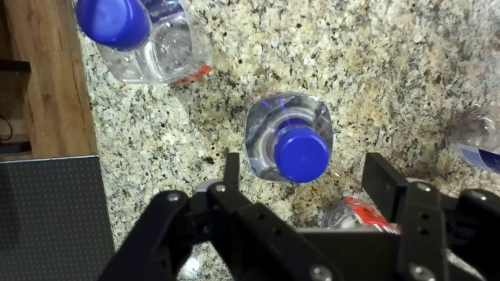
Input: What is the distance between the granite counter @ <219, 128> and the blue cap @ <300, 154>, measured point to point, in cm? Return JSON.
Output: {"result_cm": 19.4}
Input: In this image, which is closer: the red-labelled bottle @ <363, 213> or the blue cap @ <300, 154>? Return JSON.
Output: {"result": "blue cap"}
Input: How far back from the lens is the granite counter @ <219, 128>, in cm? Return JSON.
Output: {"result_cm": 33.5}
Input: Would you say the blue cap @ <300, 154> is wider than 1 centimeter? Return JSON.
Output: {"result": true}
